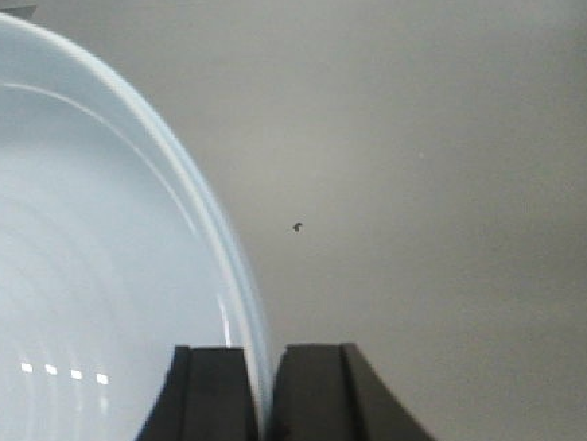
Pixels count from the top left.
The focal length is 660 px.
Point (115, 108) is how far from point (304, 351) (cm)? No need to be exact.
6 cm
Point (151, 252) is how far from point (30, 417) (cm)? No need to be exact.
6 cm
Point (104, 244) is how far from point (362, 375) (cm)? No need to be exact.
8 cm
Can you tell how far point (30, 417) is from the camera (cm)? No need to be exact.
Roughly 17 cm from the viewpoint.
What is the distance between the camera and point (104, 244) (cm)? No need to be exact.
About 16 cm from the camera.
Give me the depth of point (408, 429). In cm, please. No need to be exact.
I'd estimate 9 cm.
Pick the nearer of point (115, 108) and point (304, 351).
Should be point (304, 351).
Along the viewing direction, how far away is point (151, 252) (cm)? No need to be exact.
Estimated at 16 cm.
